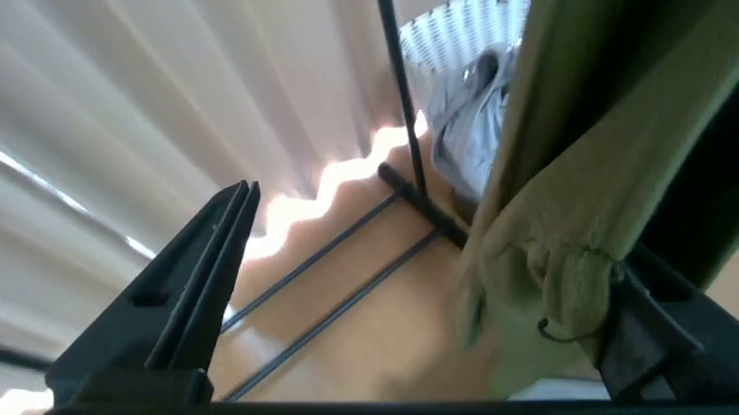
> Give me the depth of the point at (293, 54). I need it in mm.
Approx. 819 mm.
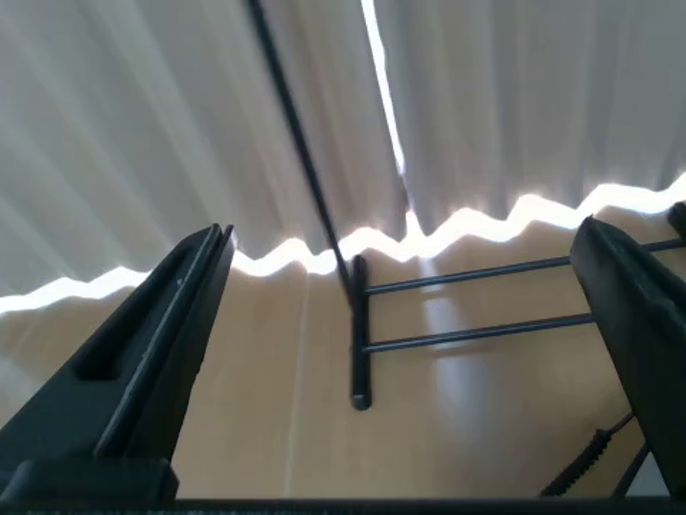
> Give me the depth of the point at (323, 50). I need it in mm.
Approx. 916 mm.
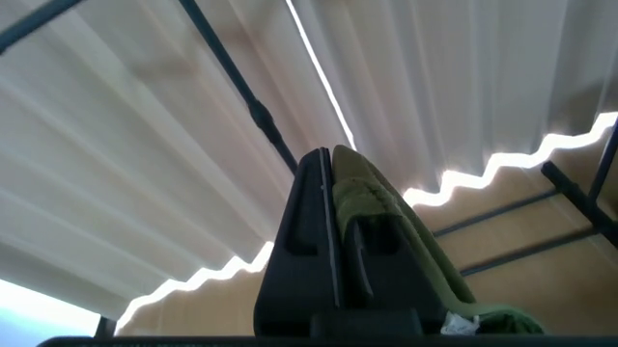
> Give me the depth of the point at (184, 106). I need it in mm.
Approx. 831 mm.
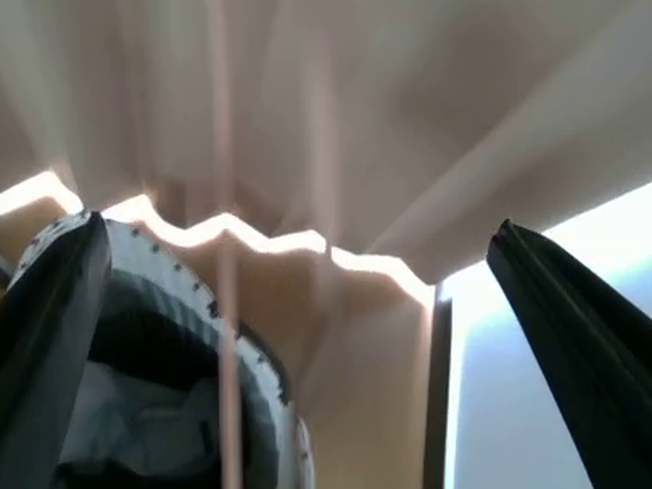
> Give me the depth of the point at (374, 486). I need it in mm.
Approx. 1045 mm.
